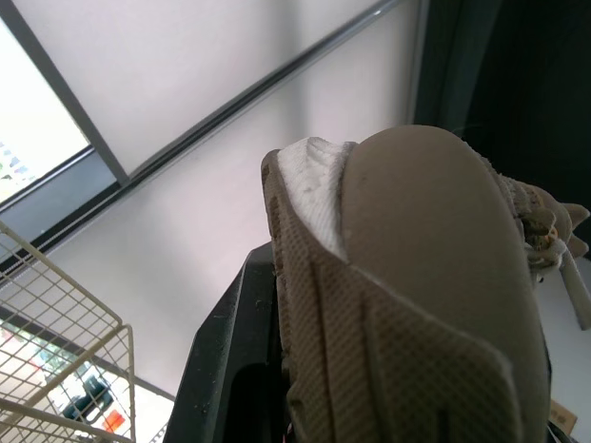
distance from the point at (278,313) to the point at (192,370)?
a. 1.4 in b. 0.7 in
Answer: b
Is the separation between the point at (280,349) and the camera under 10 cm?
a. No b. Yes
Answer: b
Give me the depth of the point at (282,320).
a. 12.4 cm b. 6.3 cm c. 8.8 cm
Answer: b
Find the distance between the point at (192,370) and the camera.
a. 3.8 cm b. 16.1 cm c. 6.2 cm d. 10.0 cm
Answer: c
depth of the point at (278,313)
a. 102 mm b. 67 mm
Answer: b
